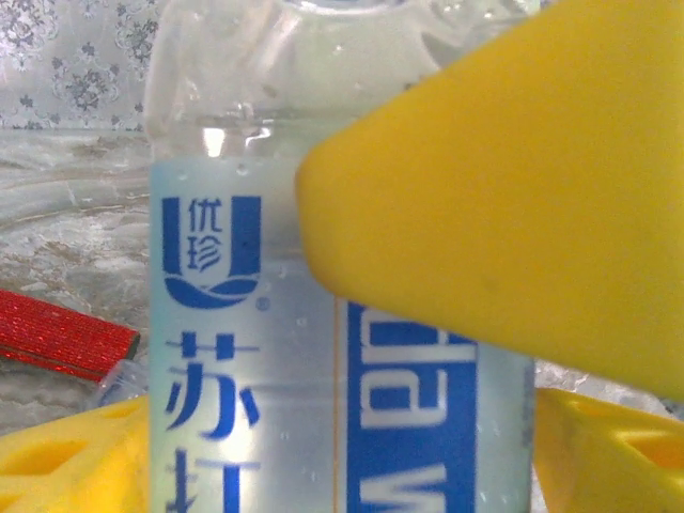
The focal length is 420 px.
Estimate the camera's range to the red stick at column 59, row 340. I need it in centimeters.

26.4

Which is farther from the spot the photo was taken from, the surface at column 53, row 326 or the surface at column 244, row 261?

surface at column 53, row 326

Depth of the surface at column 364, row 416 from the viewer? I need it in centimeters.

6.4

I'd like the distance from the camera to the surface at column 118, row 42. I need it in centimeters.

45.8

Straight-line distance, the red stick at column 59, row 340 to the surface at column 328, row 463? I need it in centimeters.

27.1

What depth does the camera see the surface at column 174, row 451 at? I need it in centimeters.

6.4

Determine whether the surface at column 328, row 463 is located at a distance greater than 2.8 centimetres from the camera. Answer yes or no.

yes

